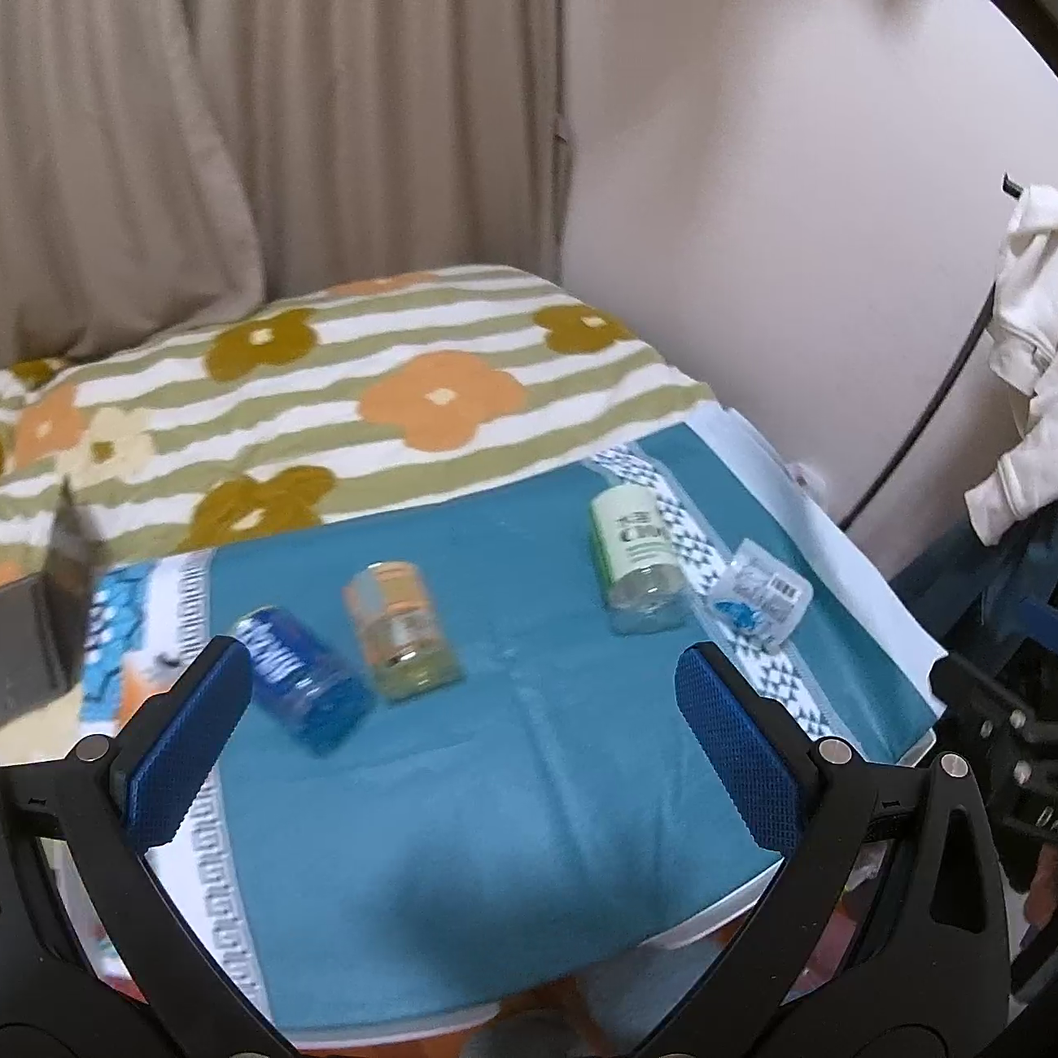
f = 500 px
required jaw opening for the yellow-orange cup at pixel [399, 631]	5.5 cm
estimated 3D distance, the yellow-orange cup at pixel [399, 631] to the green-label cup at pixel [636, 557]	17.7 cm
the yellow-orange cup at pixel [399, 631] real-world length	9.8 cm
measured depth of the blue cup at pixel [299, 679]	28.4 cm
